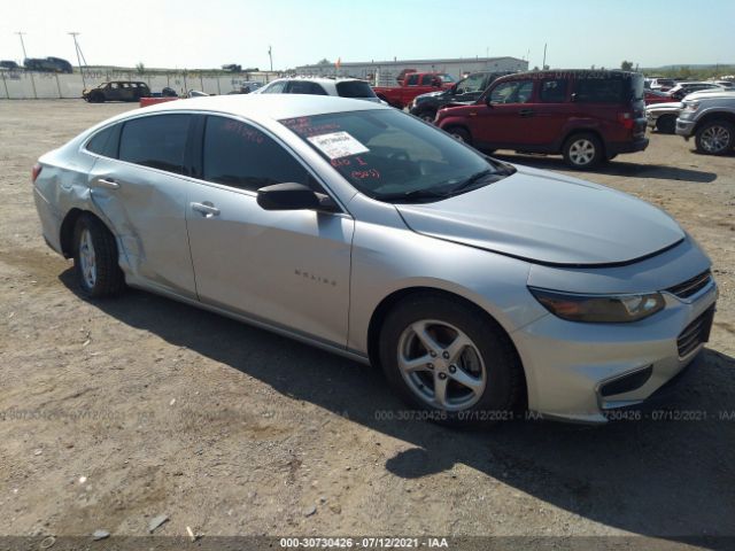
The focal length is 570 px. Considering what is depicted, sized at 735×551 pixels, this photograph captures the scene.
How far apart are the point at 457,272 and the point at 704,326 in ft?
4.24

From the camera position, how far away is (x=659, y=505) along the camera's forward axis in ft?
7.88

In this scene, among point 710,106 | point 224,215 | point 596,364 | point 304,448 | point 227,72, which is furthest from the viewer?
point 227,72

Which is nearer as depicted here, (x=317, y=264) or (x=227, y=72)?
(x=317, y=264)

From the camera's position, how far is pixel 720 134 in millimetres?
12180

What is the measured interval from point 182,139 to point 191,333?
1340 millimetres

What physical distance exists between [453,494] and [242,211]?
1.92 m

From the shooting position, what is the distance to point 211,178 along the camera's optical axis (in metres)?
3.57

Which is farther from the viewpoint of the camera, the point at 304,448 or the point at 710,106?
the point at 710,106

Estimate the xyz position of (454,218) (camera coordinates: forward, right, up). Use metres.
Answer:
(2.80, 0.42, 0.28)

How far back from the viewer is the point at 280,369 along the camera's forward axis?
11.6 ft

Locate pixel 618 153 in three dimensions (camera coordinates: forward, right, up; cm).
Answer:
(1070, 469, 229)

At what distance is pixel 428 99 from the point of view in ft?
56.7

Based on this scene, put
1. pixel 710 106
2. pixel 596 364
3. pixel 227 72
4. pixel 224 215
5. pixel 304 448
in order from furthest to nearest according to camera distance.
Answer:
pixel 227 72 > pixel 710 106 > pixel 224 215 > pixel 304 448 > pixel 596 364

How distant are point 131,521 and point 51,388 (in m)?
1.37

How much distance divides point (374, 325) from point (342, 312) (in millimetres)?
188

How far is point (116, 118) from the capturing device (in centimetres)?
443

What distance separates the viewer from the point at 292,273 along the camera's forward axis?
3.18 metres

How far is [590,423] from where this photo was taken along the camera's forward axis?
248 cm

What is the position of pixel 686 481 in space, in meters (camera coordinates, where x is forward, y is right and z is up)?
(2.54, 1.41, -0.91)

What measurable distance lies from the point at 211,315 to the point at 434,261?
2.27m

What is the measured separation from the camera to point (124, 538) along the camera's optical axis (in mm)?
2312
